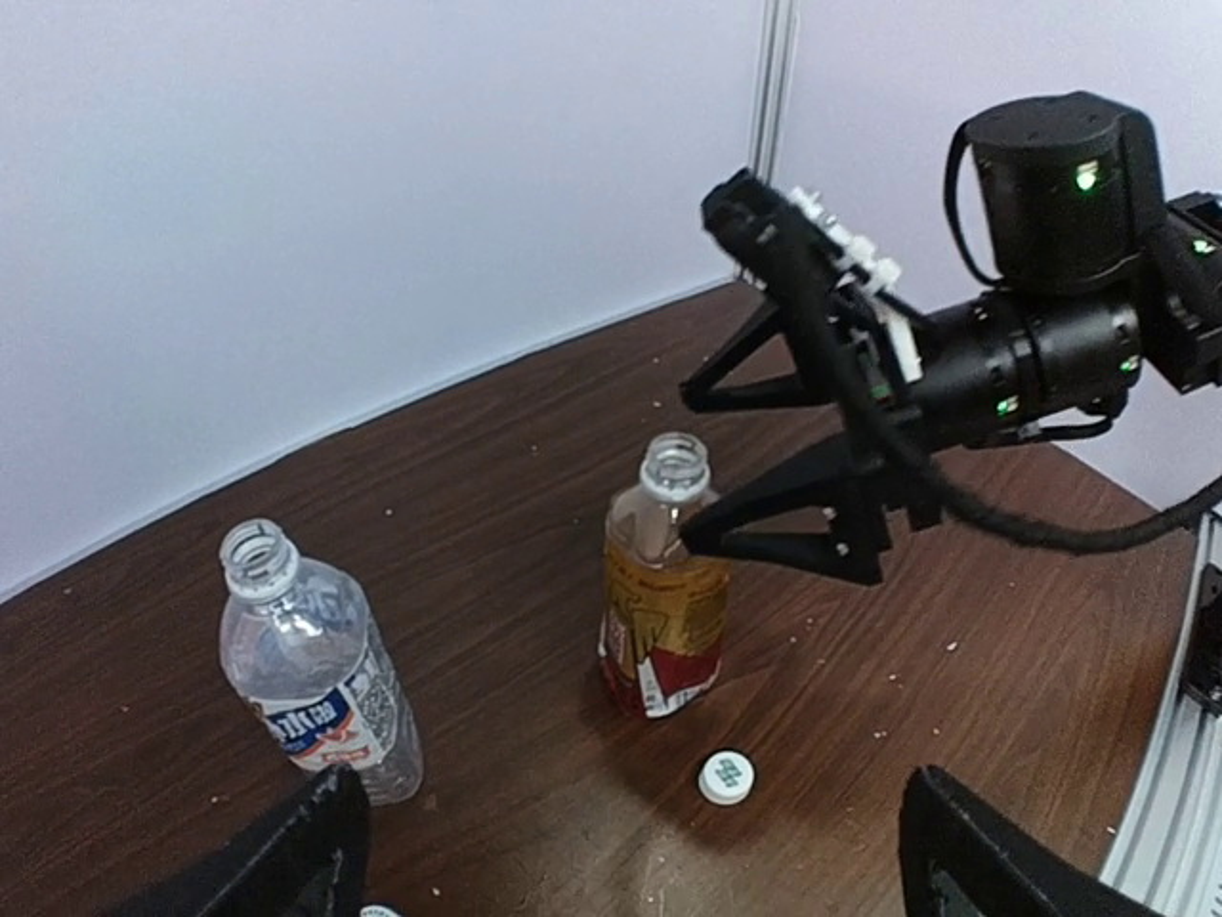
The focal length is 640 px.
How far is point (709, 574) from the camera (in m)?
0.30
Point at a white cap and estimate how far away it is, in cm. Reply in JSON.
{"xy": [728, 774], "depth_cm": 33.8}
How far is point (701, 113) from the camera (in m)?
0.72
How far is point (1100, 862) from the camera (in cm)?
28.2
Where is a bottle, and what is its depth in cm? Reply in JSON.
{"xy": [663, 619], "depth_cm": 31.1}
